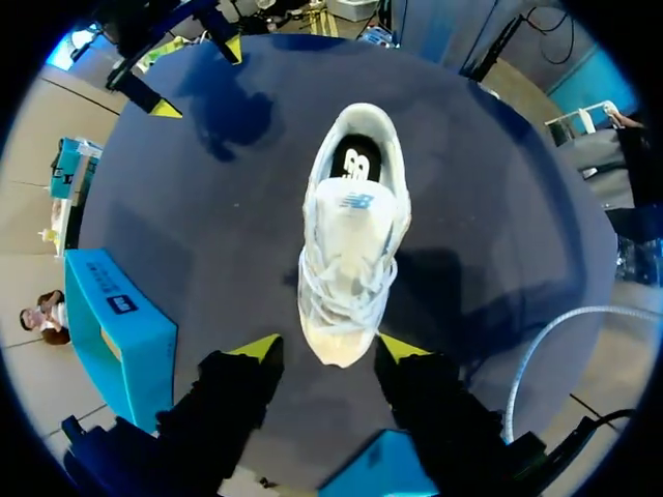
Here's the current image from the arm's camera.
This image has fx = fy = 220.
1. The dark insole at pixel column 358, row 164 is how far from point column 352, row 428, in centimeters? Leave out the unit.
39.6
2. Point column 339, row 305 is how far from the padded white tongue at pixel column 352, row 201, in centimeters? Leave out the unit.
9.4
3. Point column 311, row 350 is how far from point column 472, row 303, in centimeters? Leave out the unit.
24.2
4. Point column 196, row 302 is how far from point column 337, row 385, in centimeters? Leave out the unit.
26.0
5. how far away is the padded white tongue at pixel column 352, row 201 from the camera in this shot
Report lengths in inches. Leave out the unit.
6.8
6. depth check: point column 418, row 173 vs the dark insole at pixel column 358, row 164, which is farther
point column 418, row 173
